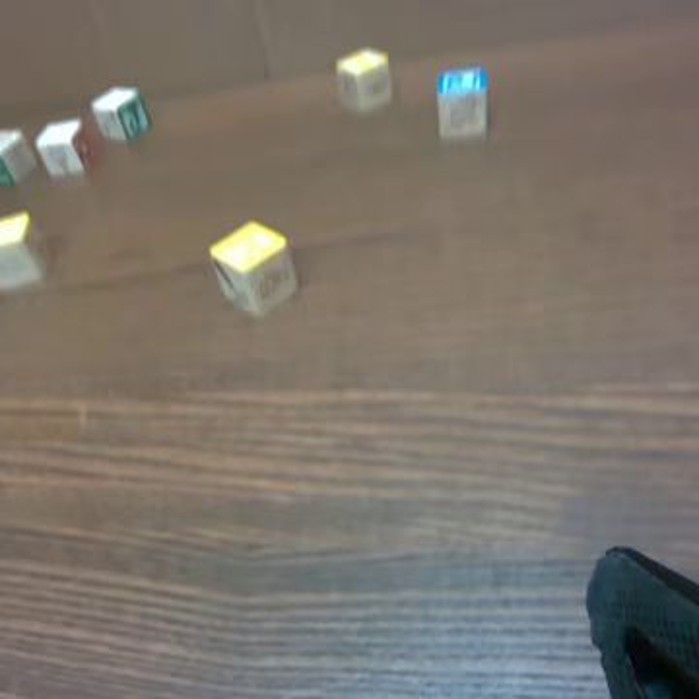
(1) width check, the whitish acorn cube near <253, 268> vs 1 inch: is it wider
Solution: Yes.
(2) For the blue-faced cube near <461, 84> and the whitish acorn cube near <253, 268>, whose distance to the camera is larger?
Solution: blue-faced cube
